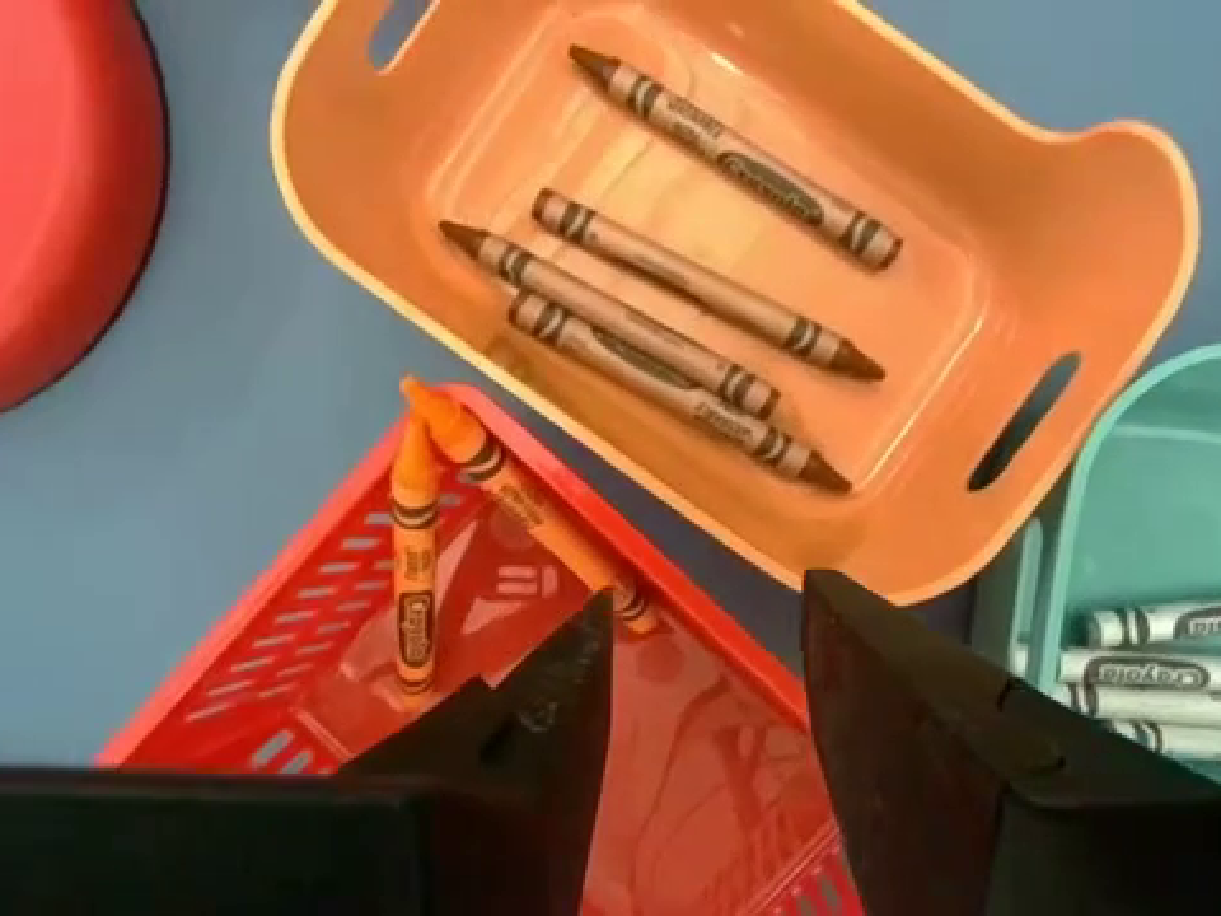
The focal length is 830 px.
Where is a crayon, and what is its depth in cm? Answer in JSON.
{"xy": [685, 123], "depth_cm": 19.5}
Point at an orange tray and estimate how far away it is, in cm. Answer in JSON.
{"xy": [1041, 217], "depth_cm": 17.6}
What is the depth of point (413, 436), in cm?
14.7
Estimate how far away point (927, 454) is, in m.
0.194
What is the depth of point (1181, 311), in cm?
20.3
